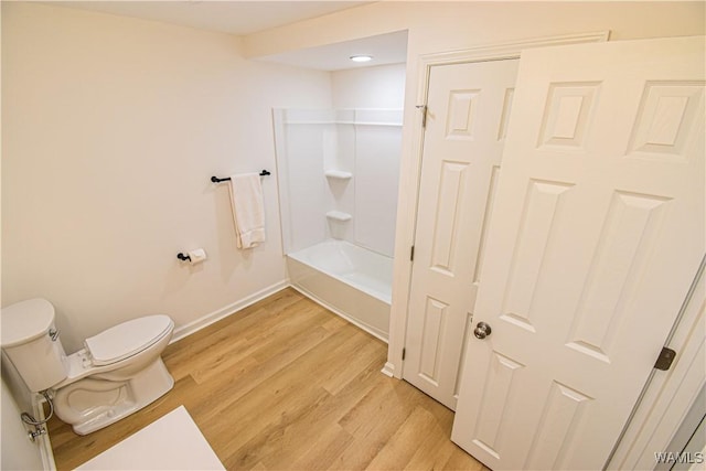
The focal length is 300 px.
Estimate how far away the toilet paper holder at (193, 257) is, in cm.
239.3
